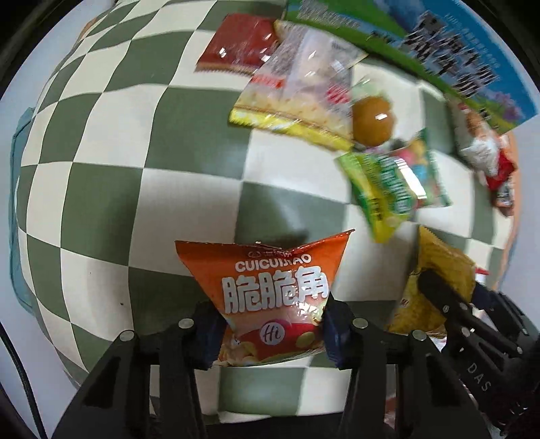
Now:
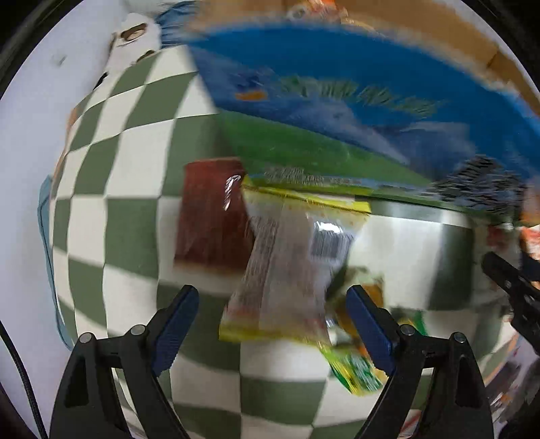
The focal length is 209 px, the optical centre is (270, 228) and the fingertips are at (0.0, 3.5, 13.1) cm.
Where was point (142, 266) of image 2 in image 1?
[156, 74]
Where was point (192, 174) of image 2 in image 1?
[229, 19]
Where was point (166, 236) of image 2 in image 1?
[194, 47]
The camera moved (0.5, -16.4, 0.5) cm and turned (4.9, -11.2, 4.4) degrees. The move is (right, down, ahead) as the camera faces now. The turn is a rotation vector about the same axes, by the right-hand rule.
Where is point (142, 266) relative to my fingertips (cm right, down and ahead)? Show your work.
Same point in image 1: (156, 74)
Lens distortion: too large to triangulate
Depth by eye ≈ 14.4 cm
Right of the camera ≈ -10.4 cm
Down from the camera ≈ 3.1 cm
From the fingertips = (right, down, depth) − fingertips = (-10.4, 3.1, 14.4) − (0.0, 3.5, 13.1) = (-10.4, -0.4, 1.3) cm
Between the fingers? no
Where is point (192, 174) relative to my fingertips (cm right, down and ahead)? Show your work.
Same point in image 1: (229, 19)
Lens distortion: too large to triangulate
Depth by eye ≈ 14.5 cm
Right of the camera ≈ -5.9 cm
Down from the camera ≈ -4.1 cm
From the fingertips = (right, down, depth) − fingertips = (-5.9, -4.1, 14.5) − (0.0, 3.5, 13.1) = (-5.9, -7.6, 1.4) cm
Between the fingers? no
